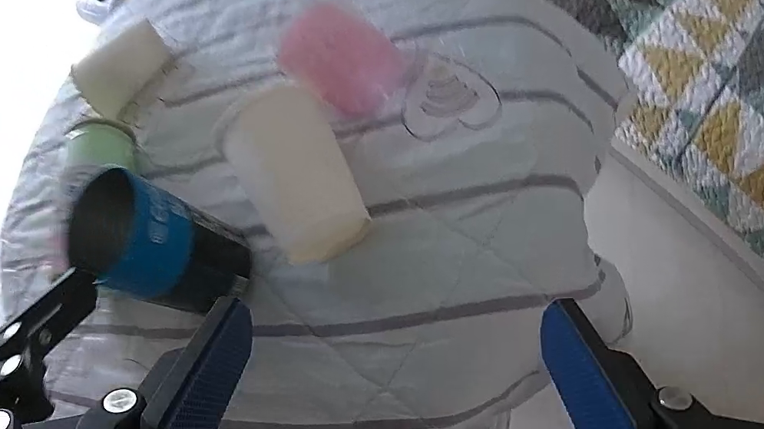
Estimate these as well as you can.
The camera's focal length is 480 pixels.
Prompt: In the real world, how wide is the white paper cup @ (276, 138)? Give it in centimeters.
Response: 5.8 cm

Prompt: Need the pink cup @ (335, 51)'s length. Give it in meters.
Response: 0.081 m

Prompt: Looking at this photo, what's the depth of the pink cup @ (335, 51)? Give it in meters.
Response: 0.279 m

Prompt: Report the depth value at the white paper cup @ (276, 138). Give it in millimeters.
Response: 258 mm

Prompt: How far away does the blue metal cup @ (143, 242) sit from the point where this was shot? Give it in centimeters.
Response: 20.8 cm

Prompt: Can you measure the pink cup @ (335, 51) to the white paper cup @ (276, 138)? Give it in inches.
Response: 2.6 in

